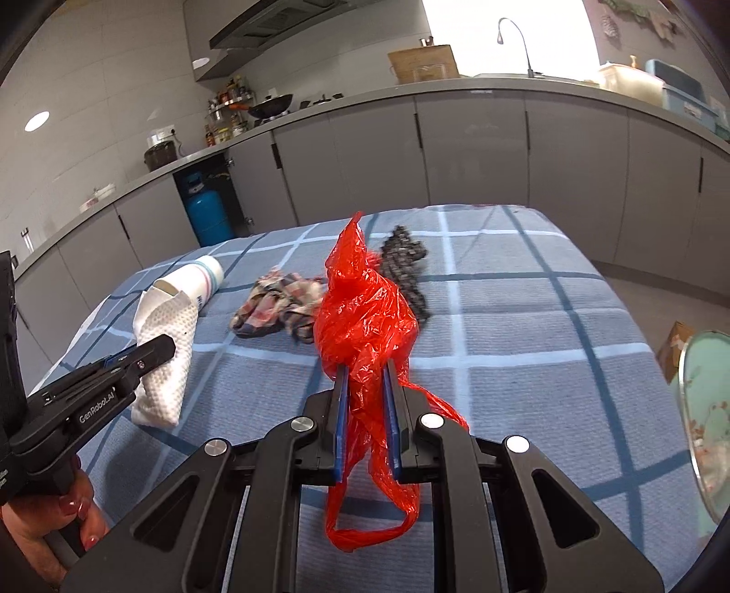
| the spot at pixel (532, 338) camera depth | 185 millimeters |
| the spot at pixel (306, 246) depth | 384 millimeters |
| which nearer the spot at pixel (338, 82) vs the spot at pixel (460, 405) | The spot at pixel (460, 405) |
